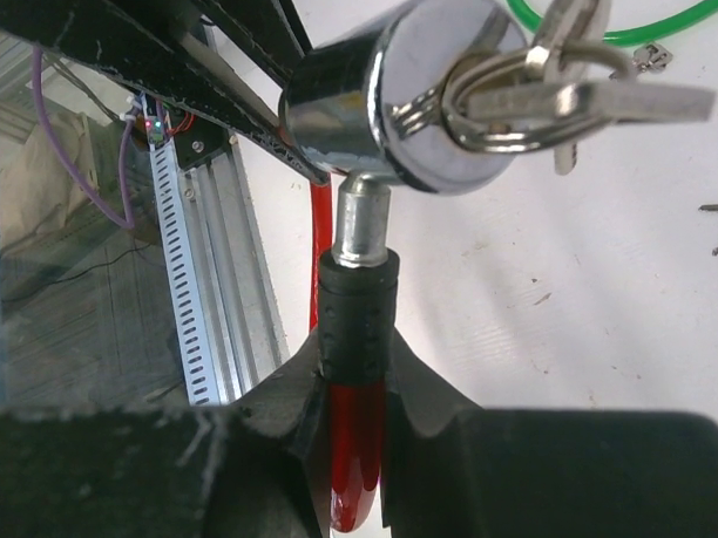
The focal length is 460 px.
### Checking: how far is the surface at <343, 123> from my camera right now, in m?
That's 0.070 m.

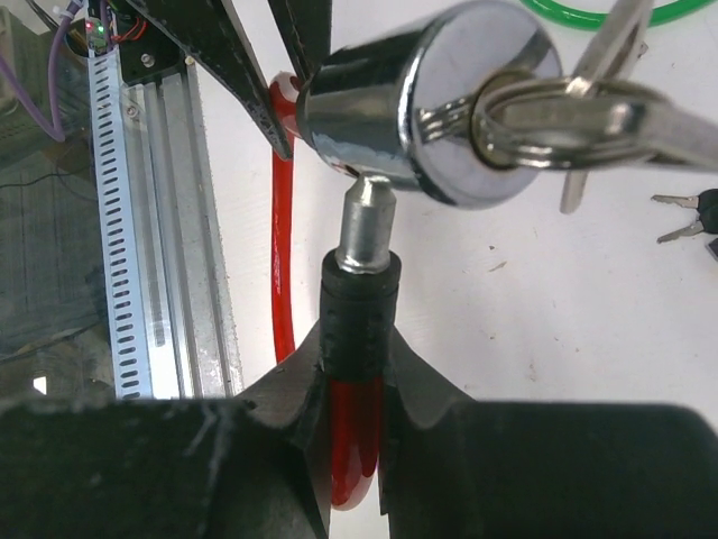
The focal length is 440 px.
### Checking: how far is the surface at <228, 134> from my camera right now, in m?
That's 0.422 m.

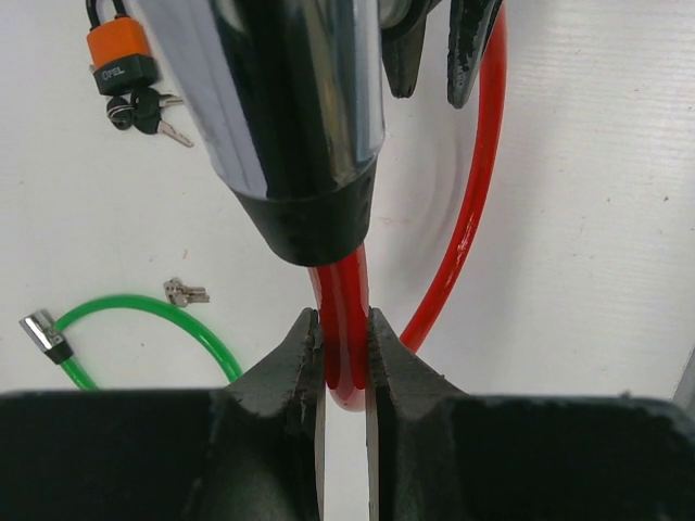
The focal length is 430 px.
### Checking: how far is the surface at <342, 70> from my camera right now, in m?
That's 0.057 m.

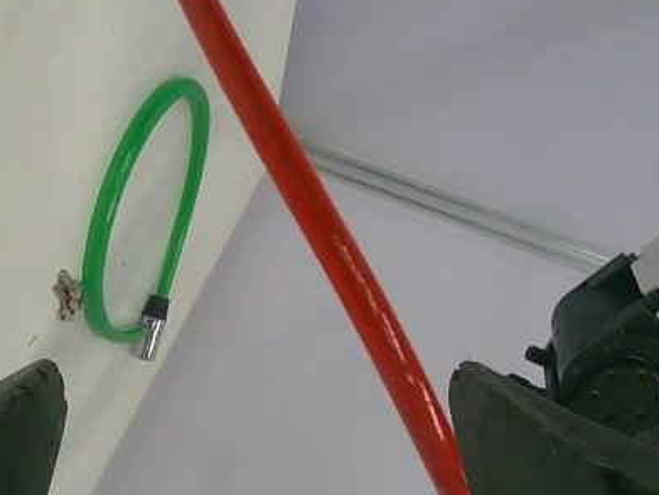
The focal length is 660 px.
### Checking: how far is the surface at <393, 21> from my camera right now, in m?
That's 0.796 m.

